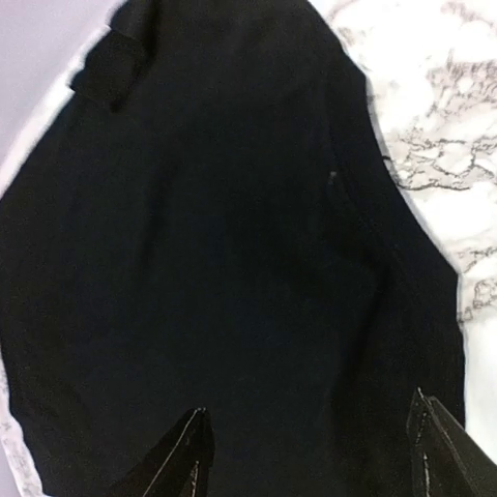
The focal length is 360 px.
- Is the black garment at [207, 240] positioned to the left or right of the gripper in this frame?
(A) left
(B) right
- A
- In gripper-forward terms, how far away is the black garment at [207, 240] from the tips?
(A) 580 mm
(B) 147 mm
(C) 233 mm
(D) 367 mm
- B
